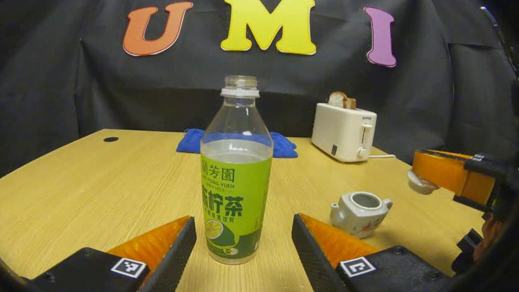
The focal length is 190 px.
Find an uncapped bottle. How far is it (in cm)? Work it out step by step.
Location: (236, 185)
Endpoints: (201, 170), (270, 170)
Size in pixels = 270 - 201 = 69 px
Actual size ≈ 5.1 cm
Distance from the camera = focal length × actual size / size in pixels = 190 × 5.1 / 69 = 14.0 cm
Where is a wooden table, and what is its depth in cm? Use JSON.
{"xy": [96, 192], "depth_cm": 24.8}
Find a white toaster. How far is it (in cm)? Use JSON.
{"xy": [343, 130], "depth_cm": 44.2}
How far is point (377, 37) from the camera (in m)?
0.54
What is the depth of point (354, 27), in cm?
54.7
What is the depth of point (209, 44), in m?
0.59
